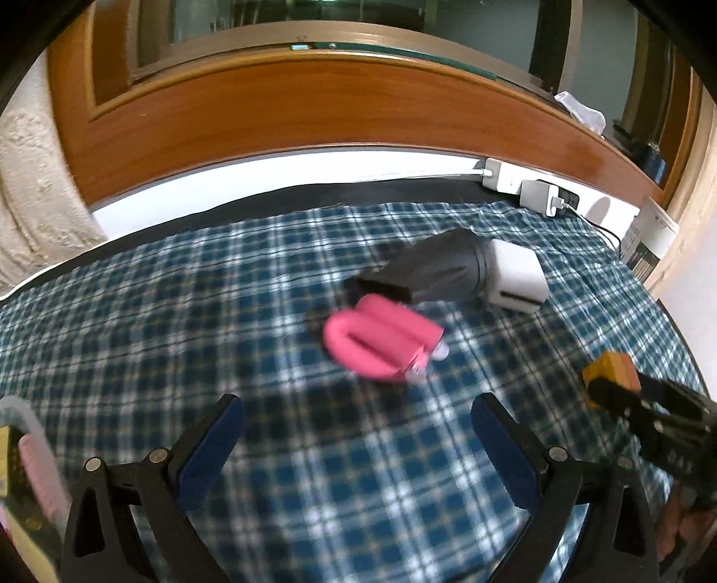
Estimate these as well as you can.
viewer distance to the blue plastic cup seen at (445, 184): Not in view.
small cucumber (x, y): No small cucumber in view.
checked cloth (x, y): (313, 470)
